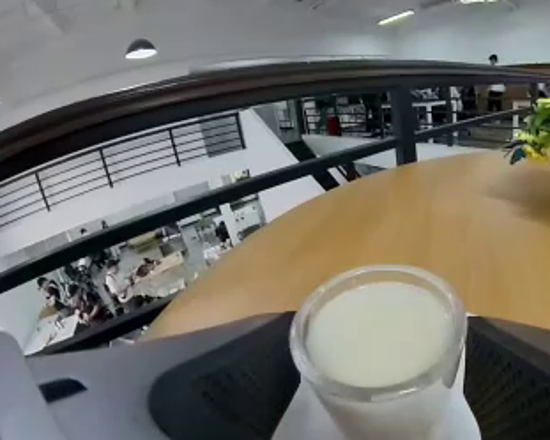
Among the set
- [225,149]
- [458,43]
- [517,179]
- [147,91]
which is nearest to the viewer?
[517,179]

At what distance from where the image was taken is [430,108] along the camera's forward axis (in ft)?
10.744

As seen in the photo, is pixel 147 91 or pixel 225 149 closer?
pixel 147 91

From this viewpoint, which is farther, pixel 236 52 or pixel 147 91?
pixel 236 52

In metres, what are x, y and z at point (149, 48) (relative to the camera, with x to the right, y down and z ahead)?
(-2.294, -2.711, 4.137)

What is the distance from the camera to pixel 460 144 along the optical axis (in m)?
3.096

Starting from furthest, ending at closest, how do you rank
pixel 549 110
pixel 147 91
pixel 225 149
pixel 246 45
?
pixel 225 149 > pixel 246 45 > pixel 147 91 > pixel 549 110

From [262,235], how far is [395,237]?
17.4cm

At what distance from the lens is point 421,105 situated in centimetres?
335.2

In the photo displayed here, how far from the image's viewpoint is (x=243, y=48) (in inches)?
228.87

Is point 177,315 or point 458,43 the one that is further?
point 458,43

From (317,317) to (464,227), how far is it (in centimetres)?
24.3

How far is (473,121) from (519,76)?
528mm

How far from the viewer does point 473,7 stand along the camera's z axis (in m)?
3.655

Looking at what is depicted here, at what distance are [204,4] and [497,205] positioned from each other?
7011 millimetres

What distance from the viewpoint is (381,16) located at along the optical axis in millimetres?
5173

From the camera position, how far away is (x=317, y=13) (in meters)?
5.749

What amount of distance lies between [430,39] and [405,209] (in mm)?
7070

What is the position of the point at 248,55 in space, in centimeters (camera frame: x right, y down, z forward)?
(-84.6, -380.0, 592.2)

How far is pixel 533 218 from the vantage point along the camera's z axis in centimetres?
20.5

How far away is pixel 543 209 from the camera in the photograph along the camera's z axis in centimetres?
20.9

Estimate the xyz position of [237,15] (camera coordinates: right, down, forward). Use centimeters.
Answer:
(-118.4, -455.7, 541.1)

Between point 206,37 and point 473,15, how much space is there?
6.051 metres
